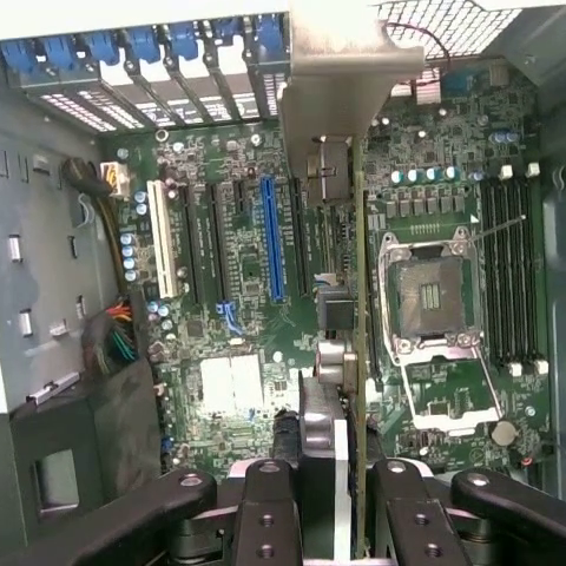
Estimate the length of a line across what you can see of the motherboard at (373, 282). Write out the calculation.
Actual size ~ 30.3 cm
Opposite edges: (149, 316), (542, 257)
Apparent size = sqrt((542 - 149)**2 + (316 - 257)**2) = 397 px
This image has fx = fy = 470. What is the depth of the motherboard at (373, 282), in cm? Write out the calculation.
Distance = focal length * actual size / apparent size = 470 * 30.3 / 397 = 35.9 cm
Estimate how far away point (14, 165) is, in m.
0.239
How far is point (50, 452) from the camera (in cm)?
22.8
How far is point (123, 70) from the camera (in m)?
0.237
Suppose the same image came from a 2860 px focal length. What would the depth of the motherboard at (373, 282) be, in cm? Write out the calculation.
Distance = focal length * actual size / apparent size = 2860 * 30.3 / 397 = 218.3 cm
